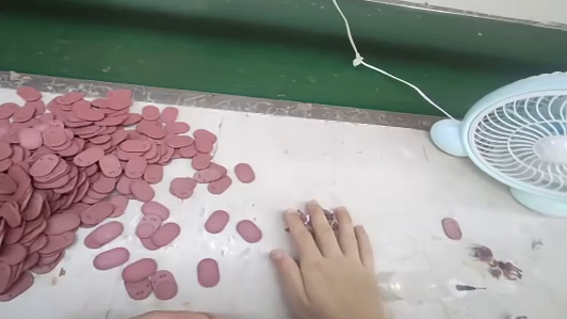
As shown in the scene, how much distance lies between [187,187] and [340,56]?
1.390 feet

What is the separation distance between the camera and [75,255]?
35.6 cm

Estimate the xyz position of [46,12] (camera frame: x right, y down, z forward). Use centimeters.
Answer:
(-40.5, -32.9, 48.7)

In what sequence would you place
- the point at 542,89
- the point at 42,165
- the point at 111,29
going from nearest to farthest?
the point at 42,165
the point at 542,89
the point at 111,29

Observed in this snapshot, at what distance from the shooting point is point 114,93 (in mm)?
442

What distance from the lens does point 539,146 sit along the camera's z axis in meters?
0.438

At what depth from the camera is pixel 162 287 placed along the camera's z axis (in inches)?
14.41

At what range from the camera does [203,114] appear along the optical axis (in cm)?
46.3

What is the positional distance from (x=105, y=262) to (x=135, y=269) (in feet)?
0.106

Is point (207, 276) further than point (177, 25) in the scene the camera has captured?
No

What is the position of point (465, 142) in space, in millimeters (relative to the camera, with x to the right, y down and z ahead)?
(258, -36, 510)

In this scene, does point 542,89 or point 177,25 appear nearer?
point 542,89

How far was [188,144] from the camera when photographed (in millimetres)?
433

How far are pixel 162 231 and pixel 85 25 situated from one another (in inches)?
18.28

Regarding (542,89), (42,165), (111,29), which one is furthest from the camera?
(111,29)

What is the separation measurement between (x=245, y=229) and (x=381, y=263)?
0.548ft

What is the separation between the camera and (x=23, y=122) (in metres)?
0.391

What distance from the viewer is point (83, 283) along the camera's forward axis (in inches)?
13.75

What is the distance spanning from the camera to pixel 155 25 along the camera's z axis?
53.5 centimetres

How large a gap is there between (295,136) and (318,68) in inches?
7.80

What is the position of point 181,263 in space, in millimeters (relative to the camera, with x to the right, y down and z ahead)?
(-112, 147, 380)

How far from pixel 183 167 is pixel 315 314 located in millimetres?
244
